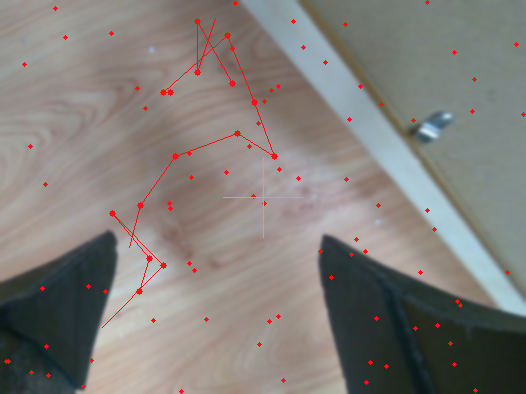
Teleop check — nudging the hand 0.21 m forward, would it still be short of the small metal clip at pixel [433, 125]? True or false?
false
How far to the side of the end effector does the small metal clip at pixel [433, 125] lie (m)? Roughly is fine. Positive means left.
-0.14
